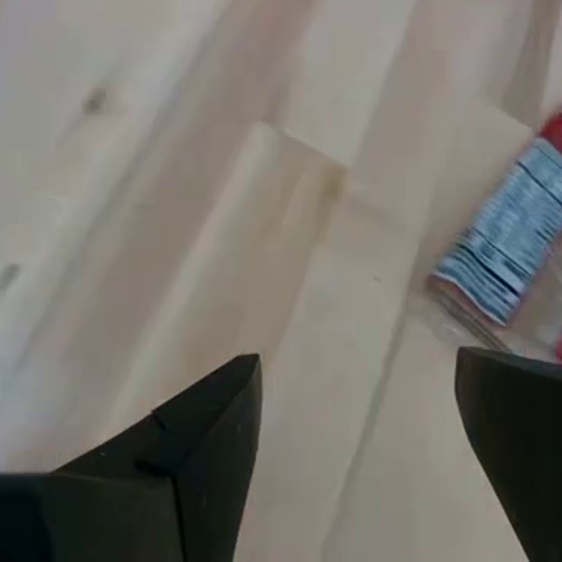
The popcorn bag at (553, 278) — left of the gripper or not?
No.
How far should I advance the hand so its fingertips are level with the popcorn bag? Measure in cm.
12.3
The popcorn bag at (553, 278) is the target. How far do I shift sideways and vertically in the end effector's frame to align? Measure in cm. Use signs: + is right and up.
[10.1, -2.1]
